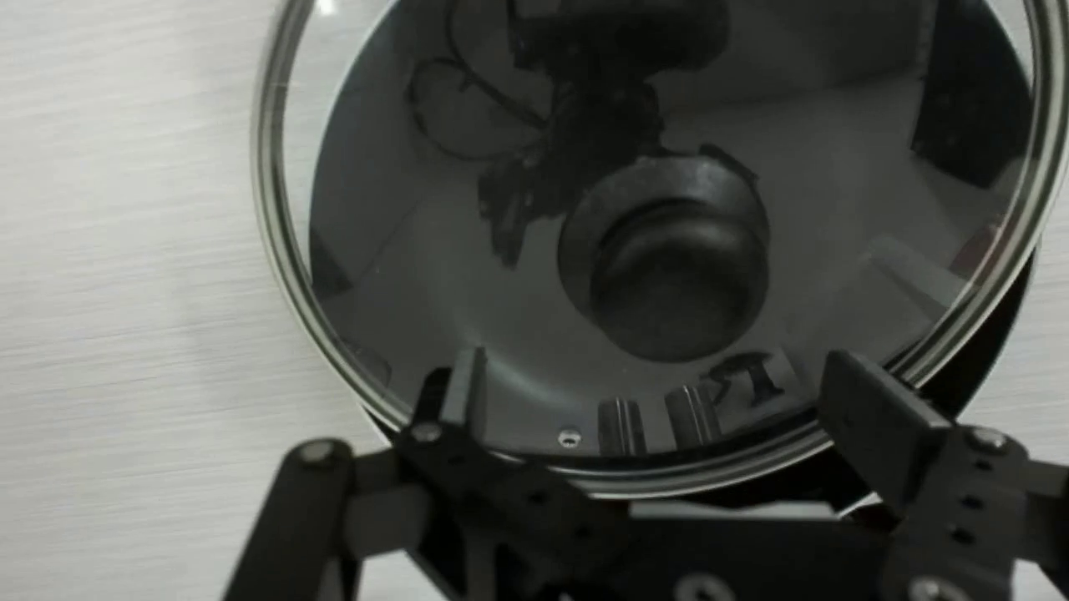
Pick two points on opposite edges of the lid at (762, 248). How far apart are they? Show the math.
Actual size ≈ 23.9 cm
Edges: (270, 248), (1032, 248)
Apparent size = 1032 - 270 = 762 px
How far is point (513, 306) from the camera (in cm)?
32.4
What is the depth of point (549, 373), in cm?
32.9
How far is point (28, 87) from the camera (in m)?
0.307
